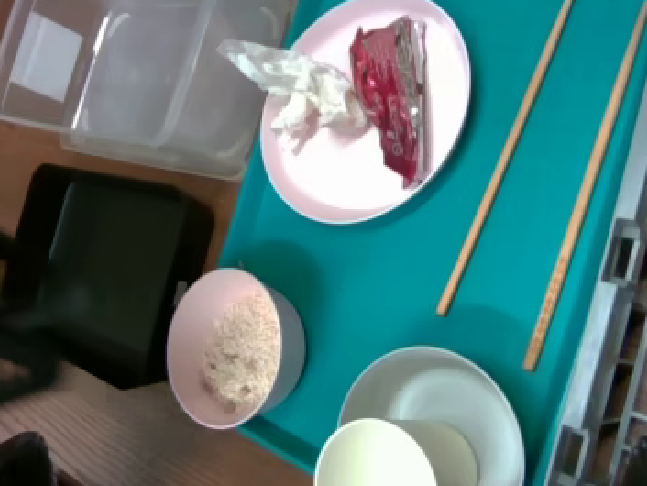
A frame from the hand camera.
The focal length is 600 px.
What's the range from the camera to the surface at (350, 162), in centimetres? Maybe 46.8 cm.
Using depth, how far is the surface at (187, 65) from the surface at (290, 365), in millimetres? About 238 mm apart.
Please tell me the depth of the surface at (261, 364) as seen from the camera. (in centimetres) Approximately 46.6 cm.
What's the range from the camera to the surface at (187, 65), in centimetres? Roughly 45.2 cm from the viewpoint.
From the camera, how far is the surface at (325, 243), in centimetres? Depth: 47.2 cm.
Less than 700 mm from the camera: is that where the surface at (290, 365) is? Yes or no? Yes
